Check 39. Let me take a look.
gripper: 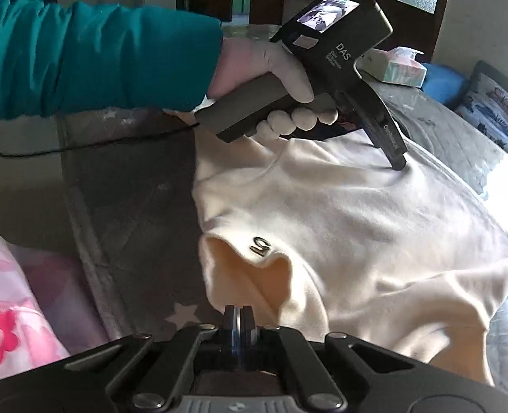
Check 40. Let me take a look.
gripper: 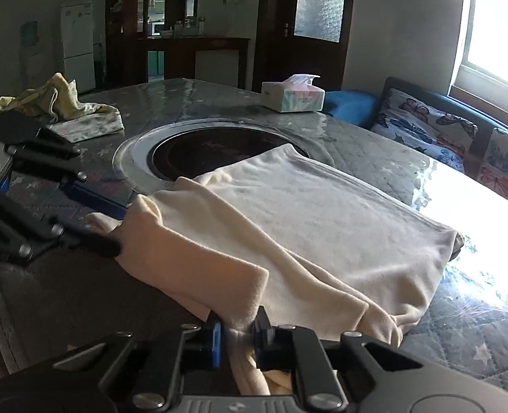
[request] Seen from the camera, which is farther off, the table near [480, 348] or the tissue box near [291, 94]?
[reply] the tissue box
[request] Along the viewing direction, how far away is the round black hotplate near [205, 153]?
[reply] 43.2 cm
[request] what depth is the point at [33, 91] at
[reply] 48.5 cm
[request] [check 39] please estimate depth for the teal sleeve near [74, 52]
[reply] 18.2 cm
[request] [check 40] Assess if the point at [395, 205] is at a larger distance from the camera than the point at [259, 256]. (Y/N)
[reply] Y
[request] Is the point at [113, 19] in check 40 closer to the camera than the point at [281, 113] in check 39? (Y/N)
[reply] N
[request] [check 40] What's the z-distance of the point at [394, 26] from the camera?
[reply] 164.5 cm
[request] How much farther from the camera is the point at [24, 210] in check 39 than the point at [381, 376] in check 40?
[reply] 20.6 cm
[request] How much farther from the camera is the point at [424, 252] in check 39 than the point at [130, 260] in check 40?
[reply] 4.0 cm
